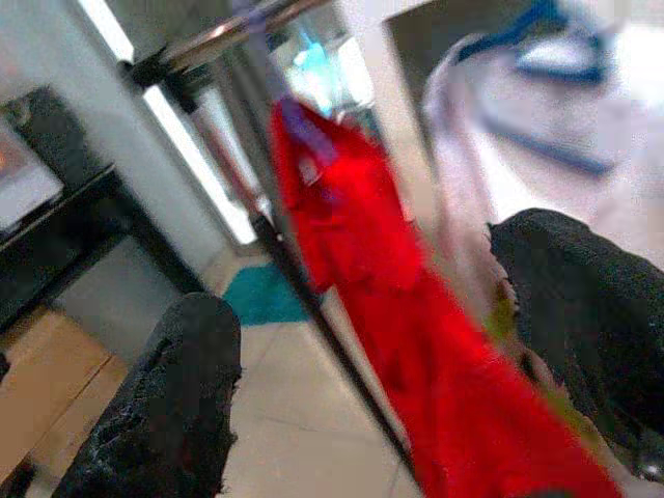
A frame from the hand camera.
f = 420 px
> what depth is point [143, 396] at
~6.6 cm.
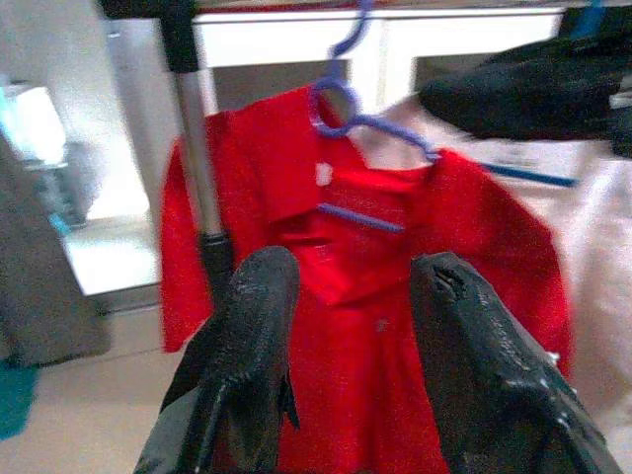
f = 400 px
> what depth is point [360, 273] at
~37.2 cm.
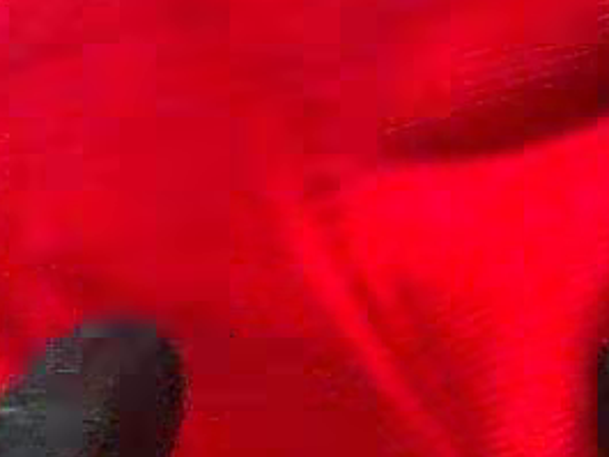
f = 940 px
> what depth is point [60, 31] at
~10.4 cm.
